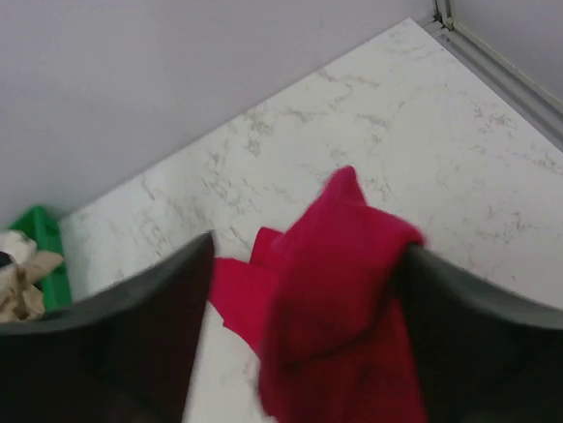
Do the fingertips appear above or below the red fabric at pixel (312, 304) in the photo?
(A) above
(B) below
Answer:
(A) above
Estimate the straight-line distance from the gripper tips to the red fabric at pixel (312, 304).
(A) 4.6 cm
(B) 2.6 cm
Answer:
(B) 2.6 cm
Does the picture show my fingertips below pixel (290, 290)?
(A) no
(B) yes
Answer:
(A) no
